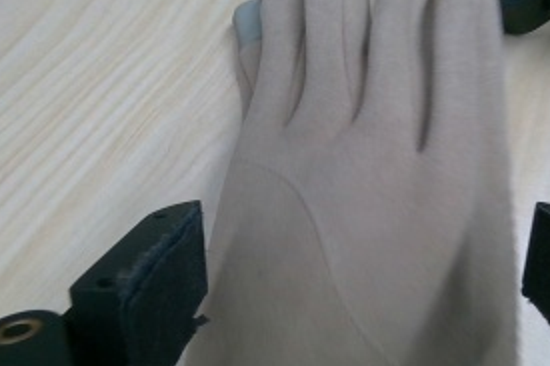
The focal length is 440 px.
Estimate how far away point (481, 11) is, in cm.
19.6
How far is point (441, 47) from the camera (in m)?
0.188
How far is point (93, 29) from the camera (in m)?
0.183
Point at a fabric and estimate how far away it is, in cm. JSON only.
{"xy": [355, 345], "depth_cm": 12.6}
